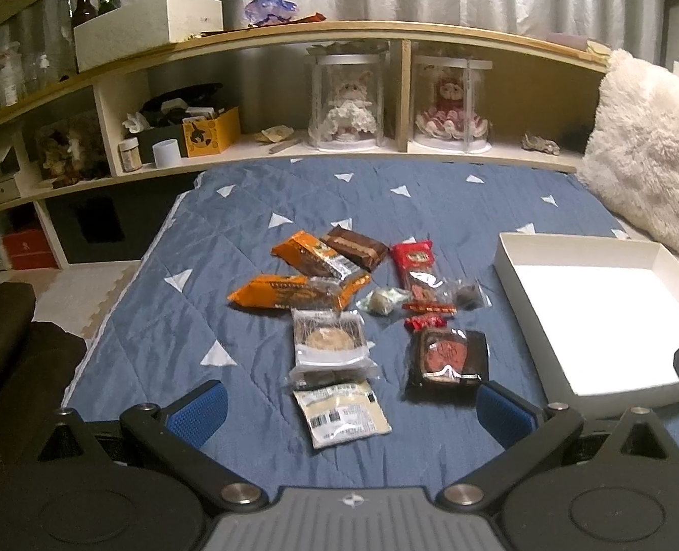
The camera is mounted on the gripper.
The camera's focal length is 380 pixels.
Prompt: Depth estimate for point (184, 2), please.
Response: 61.5 cm.

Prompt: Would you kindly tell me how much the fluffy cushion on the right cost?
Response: The photo doesn't show what the cushion cost, so I can't tell.

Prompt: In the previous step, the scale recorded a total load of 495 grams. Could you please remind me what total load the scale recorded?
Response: The scale recorded a total load of 495 grams.

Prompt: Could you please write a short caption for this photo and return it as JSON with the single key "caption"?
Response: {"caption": "A robot gripper faces wrapped snacks and an open white box on a blue quilted cover"}

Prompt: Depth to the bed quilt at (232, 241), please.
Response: 53.7 cm.

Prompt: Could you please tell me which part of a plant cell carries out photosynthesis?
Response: Photosynthesis takes place in the chloroplasts.

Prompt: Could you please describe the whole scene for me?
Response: Several small packages in orange, red, brown and clear wrappers lie on a blue quilted cover with white triangles, next to an open, empty white box. Behind them is a curved wooden shelf holding various items, including two dolls in clear display cases, with a pale fluffy cushion at the right. Dark gripper jaws with blue pads reach in from the bottom of the view.

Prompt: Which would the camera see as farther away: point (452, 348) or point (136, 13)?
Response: Point (136, 13).

